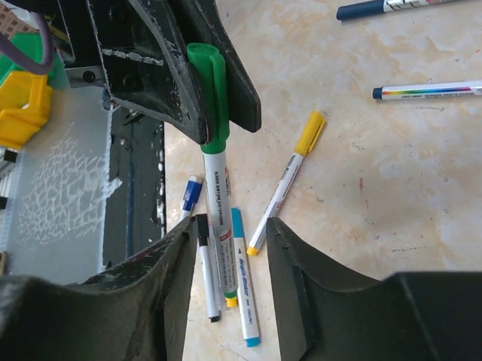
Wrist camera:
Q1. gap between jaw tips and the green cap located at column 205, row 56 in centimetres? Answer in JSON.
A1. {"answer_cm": 8.0}

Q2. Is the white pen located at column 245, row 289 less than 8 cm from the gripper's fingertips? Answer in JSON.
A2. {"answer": false}

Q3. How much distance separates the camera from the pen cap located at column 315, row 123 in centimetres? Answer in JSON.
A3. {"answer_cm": 26.1}

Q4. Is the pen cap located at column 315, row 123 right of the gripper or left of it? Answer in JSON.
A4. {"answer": "right"}

